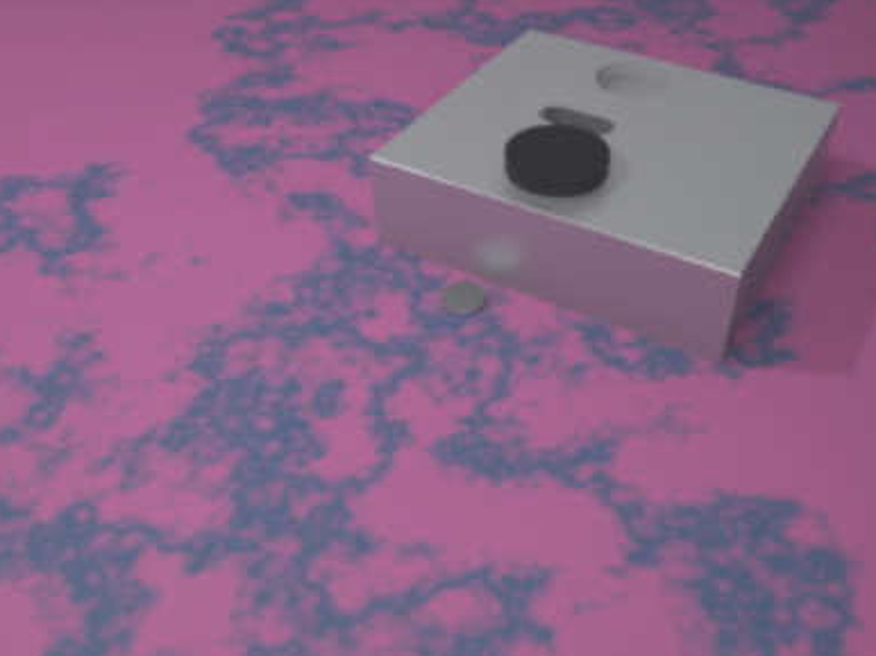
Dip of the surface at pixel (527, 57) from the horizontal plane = 0°
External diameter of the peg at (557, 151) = 46 mm
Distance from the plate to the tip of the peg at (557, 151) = 9 mm
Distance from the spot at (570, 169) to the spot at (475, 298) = 70 mm
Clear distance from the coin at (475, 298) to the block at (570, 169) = 6 mm
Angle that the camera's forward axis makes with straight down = 48°
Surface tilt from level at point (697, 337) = 90°
